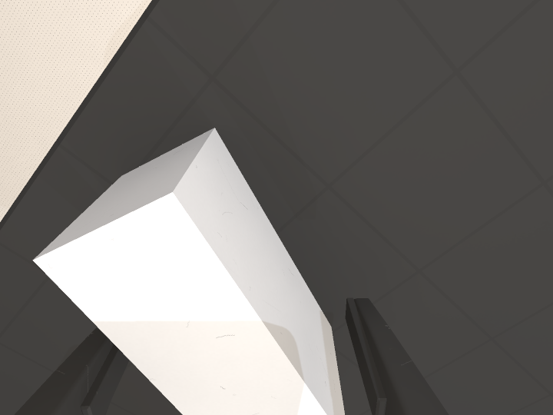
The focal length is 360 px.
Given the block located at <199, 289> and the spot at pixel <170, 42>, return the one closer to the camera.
The block located at <199, 289> is in front.
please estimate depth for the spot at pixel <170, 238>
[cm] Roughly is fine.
Roughly 7cm.
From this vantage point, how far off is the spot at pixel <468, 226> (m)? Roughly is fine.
I'd say 0.12m.
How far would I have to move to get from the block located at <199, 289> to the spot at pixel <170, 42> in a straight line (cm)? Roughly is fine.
They're about 7cm apart.
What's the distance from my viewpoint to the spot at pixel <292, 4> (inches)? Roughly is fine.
4in or so.
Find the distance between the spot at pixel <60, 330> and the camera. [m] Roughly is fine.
Maybe 0.15m.
